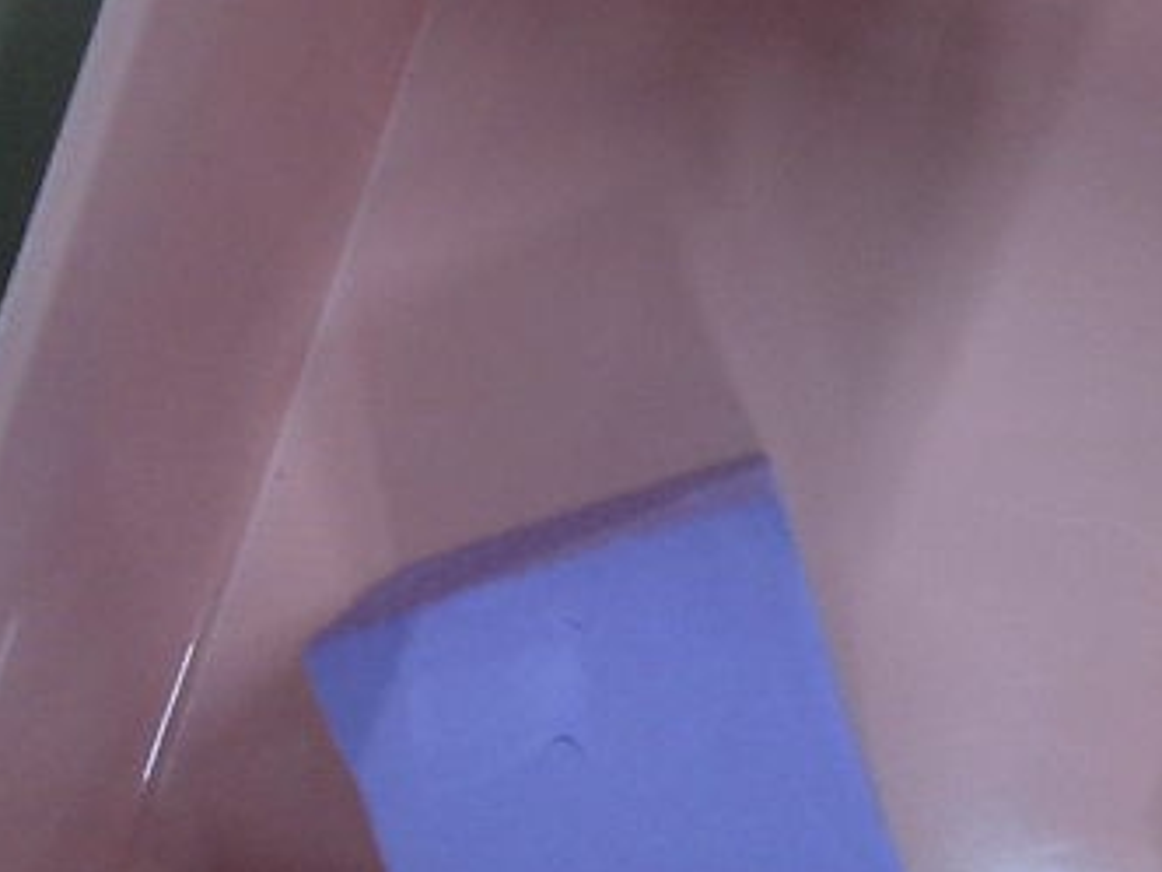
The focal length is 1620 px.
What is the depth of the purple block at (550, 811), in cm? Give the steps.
Real size ~ 5.8 cm
Endpoints: (386, 866), (847, 712)
Size in the image = sqrt((847 - 386)**2 + (866 - 712)**2) = 486 px
Distance = focal length * real size / size in the image = 1620 * 5.8 / 486 = 19.3 cm
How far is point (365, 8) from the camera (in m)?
0.219
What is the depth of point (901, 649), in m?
0.256
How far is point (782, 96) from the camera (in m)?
0.252
